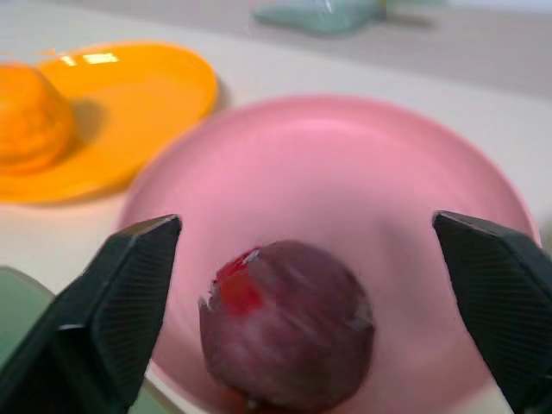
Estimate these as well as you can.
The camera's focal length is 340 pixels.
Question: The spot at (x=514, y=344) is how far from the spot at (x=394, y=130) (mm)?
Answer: 168 mm

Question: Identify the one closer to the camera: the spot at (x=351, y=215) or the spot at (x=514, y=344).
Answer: The spot at (x=514, y=344)

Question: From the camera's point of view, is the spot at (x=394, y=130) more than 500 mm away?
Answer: No

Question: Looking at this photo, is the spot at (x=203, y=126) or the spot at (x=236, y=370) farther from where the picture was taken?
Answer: The spot at (x=203, y=126)

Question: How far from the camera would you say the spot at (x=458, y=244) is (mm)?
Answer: 88 mm

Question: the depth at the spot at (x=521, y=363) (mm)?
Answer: 65 mm

